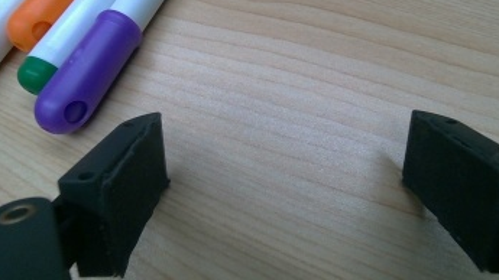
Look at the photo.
- how long is the purple cap seen at x=73, y=93 actually, not in the image
[mm] No need to be exact. Digits only.
= 46
- Tell me the distance from the viewpoint to the purple cap seen at x=73, y=93. [mm] No need to be exact. Digits only.
= 98
